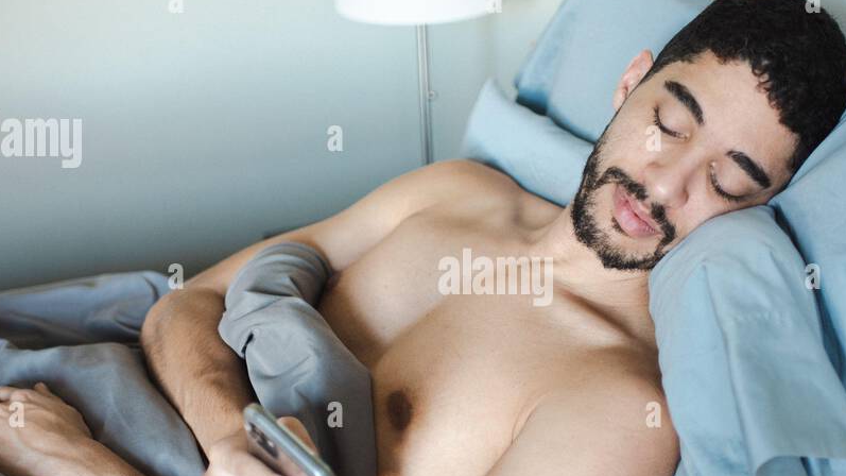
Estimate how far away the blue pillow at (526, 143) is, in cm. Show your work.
Opposite edges: (470, 114), (582, 174)
Actual span ≈ 18.9 cm
Apparent span = √((582 - 470)² + (174 - 114)²) = 127 px
Focal length ≈ 1110 px
Depth = focal length × actual span / apparent span = 1110 × 18.9 / 127 = 165.2 cm
